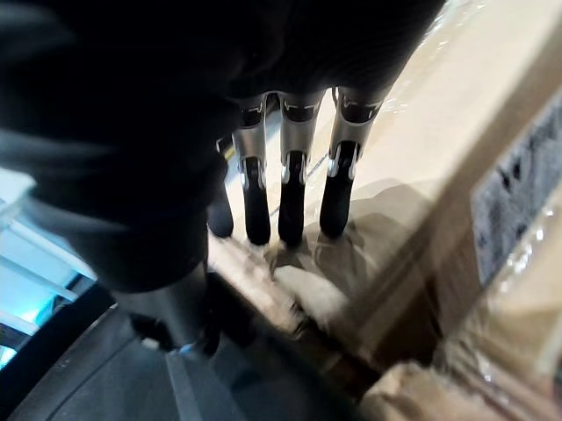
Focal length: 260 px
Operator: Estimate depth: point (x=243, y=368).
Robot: 11.4 cm
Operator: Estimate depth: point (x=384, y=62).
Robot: 6.7 cm
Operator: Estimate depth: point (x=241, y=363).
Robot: 11.4 cm
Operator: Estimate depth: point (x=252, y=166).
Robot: 13.0 cm
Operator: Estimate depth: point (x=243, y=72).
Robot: 5.3 cm
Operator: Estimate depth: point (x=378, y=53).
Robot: 6.4 cm
